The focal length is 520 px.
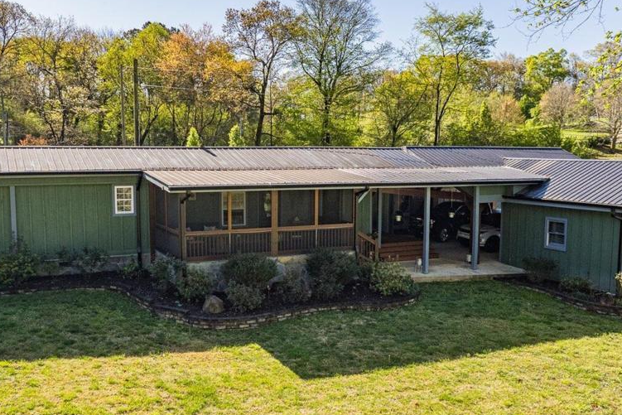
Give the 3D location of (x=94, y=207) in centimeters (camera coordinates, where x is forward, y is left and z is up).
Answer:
(1373, 585, 0)

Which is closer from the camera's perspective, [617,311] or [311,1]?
[617,311]

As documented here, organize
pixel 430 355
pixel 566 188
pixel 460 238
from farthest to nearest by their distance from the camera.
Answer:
pixel 460 238 > pixel 566 188 > pixel 430 355

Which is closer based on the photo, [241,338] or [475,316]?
[241,338]

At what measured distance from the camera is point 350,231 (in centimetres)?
1471

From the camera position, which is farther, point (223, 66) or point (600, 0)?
point (223, 66)

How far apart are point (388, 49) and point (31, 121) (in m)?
23.6

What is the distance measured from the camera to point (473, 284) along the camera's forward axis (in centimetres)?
1496

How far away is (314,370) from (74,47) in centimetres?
3170

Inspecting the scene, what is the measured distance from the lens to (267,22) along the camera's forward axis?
106 feet

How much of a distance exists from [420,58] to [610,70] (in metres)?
27.7

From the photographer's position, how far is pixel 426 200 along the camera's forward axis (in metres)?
15.0

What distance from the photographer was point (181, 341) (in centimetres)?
975

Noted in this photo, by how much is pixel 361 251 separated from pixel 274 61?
2156 cm

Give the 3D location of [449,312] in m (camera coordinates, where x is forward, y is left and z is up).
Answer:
(12.37, -3.21, -2.47)

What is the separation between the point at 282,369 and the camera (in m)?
8.74

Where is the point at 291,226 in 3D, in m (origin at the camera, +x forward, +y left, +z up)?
(14.09, 0.54, -0.52)

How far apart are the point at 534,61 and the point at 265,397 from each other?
6743 millimetres

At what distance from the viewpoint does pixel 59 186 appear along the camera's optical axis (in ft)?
43.6

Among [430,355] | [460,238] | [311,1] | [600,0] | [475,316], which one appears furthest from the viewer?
[311,1]

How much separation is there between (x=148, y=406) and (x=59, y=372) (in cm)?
192

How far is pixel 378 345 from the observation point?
1010cm

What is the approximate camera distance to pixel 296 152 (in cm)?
1837
